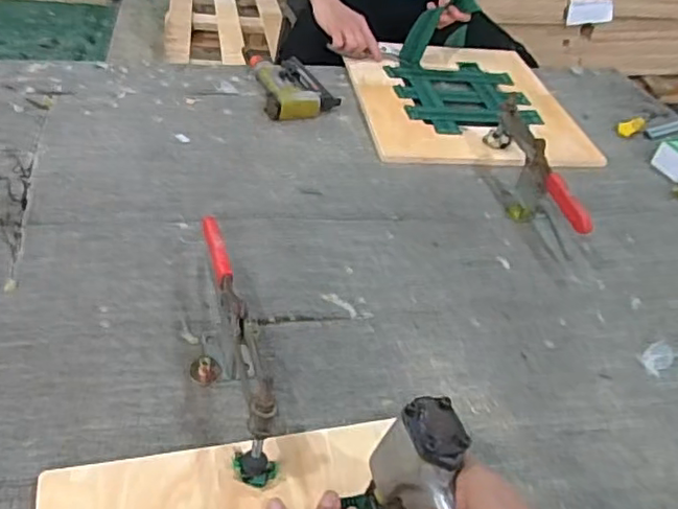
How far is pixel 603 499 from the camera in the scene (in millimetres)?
657

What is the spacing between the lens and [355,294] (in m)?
0.796

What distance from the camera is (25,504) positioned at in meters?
0.529

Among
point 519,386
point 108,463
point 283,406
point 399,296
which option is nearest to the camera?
point 108,463

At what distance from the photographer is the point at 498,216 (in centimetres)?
98.2

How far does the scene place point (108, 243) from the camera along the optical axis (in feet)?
2.529

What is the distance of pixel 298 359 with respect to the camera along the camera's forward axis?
70.4cm

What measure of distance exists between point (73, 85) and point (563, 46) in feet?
6.087

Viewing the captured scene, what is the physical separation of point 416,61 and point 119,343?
88.2cm

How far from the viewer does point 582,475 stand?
26.36 inches

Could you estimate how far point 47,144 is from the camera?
35.16 inches

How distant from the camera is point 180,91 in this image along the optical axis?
108.9 cm

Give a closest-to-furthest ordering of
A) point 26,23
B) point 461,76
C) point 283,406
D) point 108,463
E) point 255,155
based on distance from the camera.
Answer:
1. point 108,463
2. point 283,406
3. point 255,155
4. point 461,76
5. point 26,23

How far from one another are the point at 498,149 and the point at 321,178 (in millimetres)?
329

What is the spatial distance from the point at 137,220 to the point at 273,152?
27.6cm

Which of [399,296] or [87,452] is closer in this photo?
[87,452]

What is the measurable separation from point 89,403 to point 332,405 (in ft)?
0.817

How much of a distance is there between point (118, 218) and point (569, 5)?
6.291ft

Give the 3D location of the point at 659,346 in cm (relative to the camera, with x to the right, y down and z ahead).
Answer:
(37.8, 10.5, 82.0)

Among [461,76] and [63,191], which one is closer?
[63,191]

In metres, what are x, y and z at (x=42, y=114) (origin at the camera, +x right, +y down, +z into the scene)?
(-0.493, -0.231, 0.955)

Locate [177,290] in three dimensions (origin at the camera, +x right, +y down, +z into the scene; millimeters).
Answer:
(-199, 43, 747)
